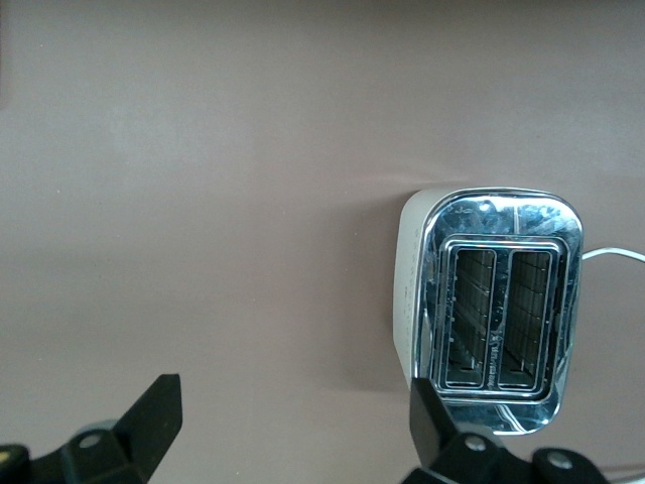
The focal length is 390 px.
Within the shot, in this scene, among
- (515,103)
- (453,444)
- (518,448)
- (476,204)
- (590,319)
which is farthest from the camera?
(518,448)

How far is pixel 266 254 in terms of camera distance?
1.826 ft

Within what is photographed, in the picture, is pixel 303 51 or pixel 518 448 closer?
pixel 303 51

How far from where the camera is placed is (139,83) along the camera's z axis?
1.732 feet

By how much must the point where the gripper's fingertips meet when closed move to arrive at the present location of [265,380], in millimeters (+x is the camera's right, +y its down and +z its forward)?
(-79, 146, 422)

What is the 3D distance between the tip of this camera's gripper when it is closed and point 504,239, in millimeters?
270

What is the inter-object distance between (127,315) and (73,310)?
84 millimetres

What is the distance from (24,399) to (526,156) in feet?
2.72

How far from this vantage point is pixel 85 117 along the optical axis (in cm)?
53.8

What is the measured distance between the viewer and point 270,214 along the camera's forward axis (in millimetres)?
547

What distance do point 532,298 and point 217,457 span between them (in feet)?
1.70

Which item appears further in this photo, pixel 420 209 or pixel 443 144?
pixel 443 144

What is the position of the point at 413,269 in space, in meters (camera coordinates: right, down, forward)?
(0.089, 0.026, 0.394)

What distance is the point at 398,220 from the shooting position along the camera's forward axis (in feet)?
1.77

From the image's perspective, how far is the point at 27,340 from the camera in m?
0.59

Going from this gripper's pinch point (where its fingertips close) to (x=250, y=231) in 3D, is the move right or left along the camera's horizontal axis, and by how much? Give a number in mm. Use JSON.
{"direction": "left", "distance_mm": 95}

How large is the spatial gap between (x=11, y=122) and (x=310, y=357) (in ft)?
1.77

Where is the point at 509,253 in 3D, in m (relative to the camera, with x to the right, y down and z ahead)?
(0.171, 0.009, 0.361)

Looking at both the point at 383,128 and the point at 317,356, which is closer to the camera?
the point at 383,128

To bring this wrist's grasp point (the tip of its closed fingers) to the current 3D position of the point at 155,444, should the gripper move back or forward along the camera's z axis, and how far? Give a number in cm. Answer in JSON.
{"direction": "back", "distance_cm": 3.6}

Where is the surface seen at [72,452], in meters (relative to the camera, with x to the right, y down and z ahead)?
(-0.066, 0.054, 0.100)

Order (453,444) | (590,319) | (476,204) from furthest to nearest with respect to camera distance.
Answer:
(590,319), (476,204), (453,444)

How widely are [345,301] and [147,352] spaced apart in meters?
0.31

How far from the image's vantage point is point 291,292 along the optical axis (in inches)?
22.18

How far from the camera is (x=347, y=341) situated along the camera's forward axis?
571 millimetres

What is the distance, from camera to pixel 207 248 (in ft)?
1.83

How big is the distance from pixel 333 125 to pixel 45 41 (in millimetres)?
406
